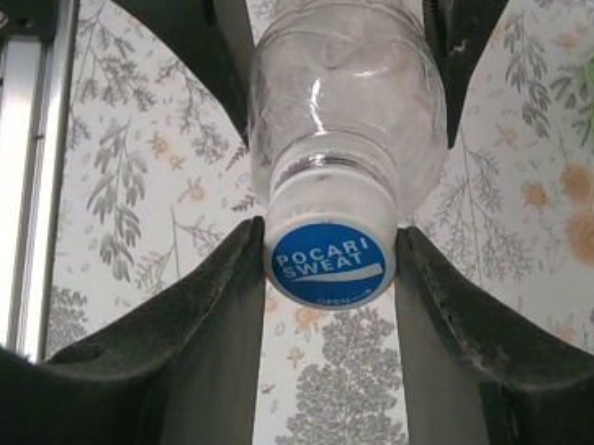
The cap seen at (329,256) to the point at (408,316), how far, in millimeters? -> 22
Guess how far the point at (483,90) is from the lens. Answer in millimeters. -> 482
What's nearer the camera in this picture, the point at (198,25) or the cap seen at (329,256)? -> cap seen at (329,256)
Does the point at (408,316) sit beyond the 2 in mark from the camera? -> yes
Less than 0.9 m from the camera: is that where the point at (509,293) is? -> yes
